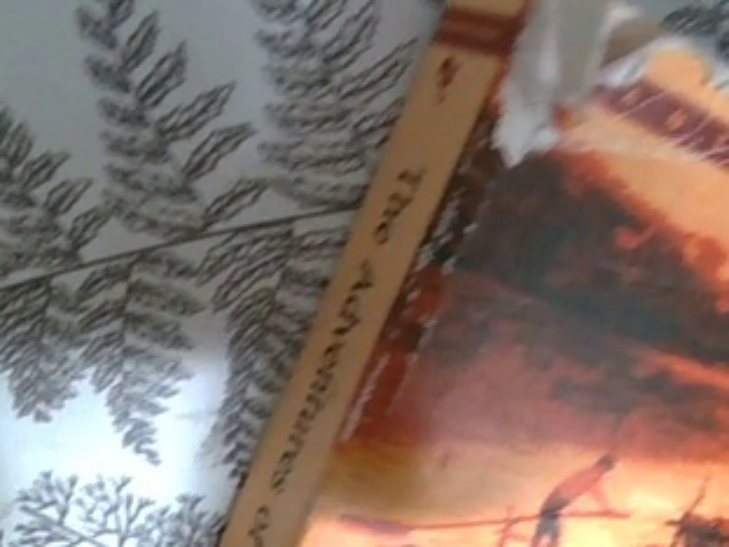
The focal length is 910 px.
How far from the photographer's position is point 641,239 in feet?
0.342

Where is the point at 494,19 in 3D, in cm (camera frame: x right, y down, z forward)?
(1.3, -2.6, 9.7)

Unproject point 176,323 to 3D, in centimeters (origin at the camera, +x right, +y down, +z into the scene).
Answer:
(-2.2, 0.6, 10.6)

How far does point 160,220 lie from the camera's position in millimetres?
102

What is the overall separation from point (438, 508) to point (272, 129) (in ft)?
0.157

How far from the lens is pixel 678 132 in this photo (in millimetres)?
101

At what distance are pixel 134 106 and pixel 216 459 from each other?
1.76 inches

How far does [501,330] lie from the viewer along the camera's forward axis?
0.101 meters

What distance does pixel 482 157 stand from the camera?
0.095m

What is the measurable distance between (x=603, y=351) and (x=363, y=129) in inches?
1.51

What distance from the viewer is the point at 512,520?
4.38 inches

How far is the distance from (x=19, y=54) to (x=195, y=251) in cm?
2.8

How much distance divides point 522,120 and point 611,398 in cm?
3.7

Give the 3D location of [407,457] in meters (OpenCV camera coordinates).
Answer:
(0.005, 0.021, 0.102)

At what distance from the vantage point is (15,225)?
0.313 feet

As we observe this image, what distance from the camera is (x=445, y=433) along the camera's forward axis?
10.3 centimetres

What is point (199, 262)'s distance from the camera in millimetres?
105

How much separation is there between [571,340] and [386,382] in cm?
2.2
